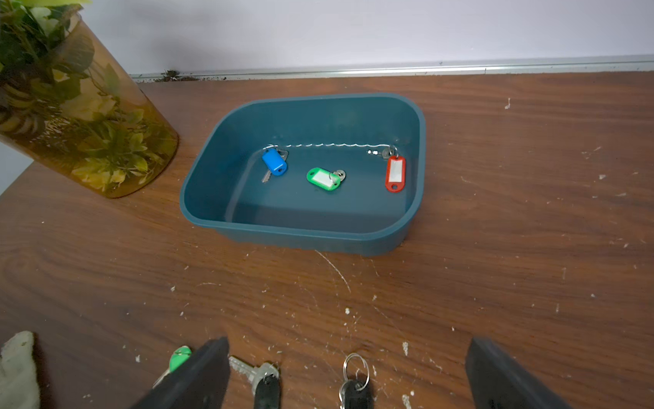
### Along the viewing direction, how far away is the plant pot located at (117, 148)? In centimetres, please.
37.3

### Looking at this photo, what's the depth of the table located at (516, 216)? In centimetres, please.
25.4

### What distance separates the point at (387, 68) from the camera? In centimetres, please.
43.0

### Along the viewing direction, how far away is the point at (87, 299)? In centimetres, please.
33.4

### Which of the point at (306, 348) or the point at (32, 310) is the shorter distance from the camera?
point at (306, 348)

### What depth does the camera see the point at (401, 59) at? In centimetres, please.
41.1

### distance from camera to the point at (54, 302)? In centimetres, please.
34.4

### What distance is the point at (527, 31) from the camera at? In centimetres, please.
33.3

